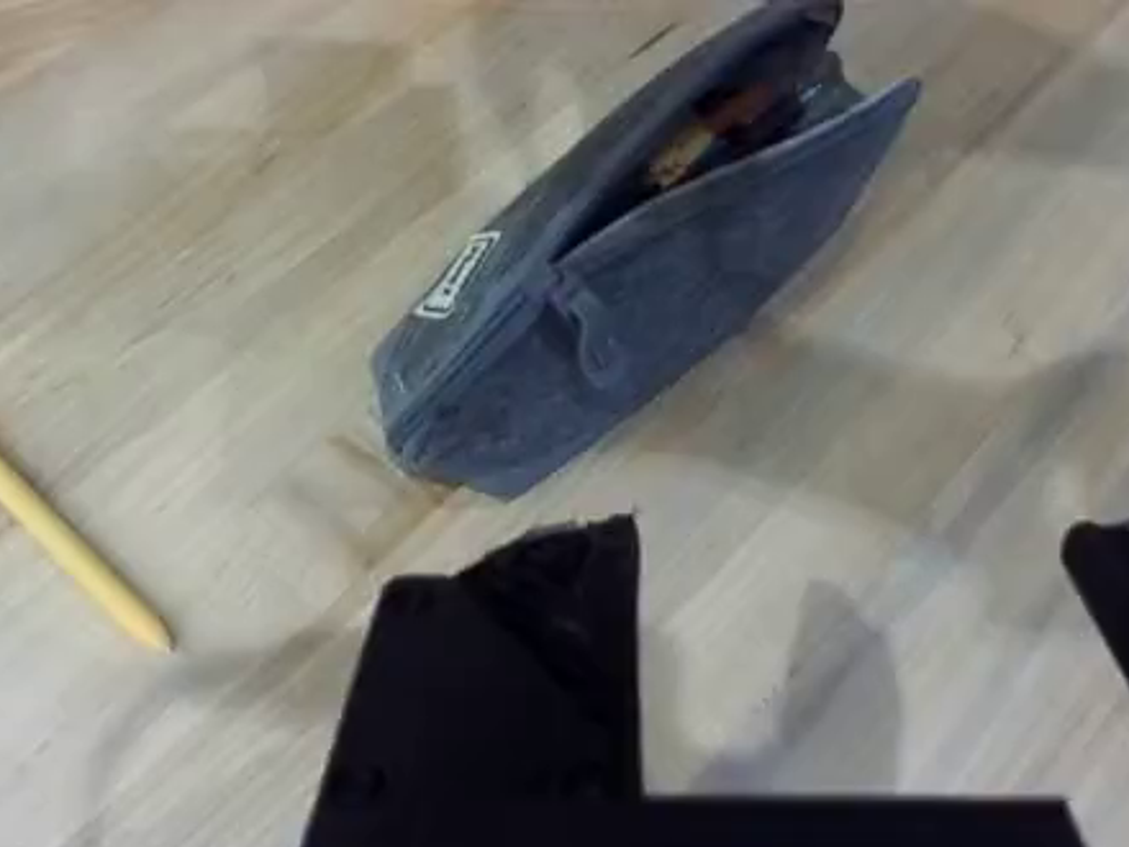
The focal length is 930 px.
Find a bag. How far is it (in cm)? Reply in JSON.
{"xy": [640, 252], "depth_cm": 29.6}
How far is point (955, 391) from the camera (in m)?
0.405
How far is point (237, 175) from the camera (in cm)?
36.2
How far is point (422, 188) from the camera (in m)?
0.376
